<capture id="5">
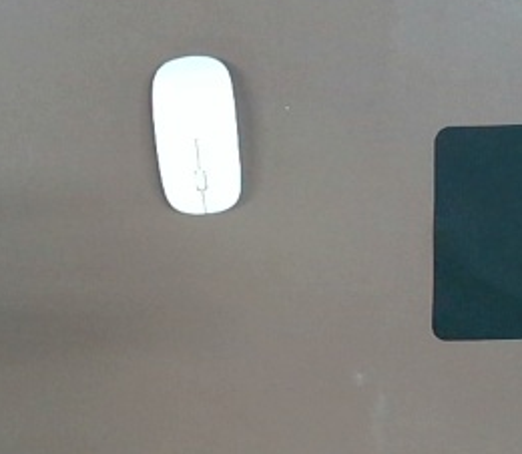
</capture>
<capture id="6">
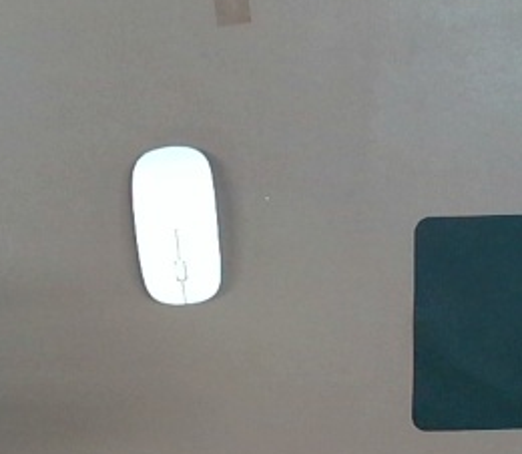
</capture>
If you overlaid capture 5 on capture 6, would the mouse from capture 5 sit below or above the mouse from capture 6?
Above.
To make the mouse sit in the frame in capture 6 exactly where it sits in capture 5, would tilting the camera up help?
No.
